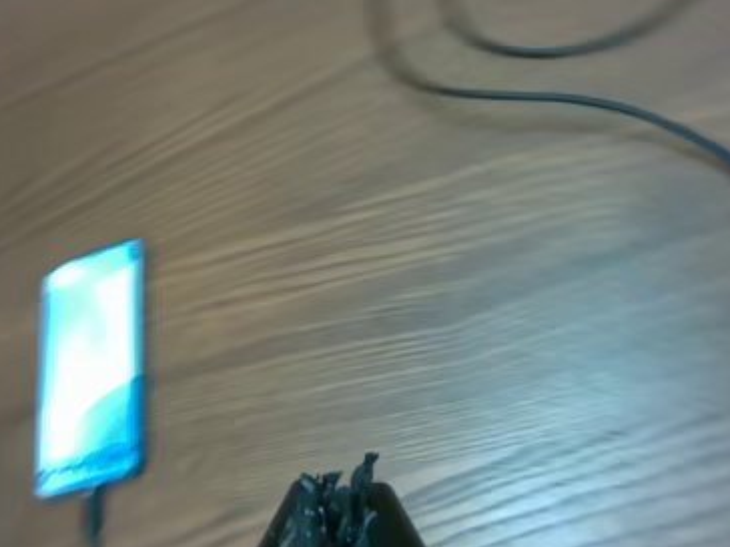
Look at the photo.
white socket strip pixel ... no white socket strip in this image
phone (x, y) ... <93, 369>
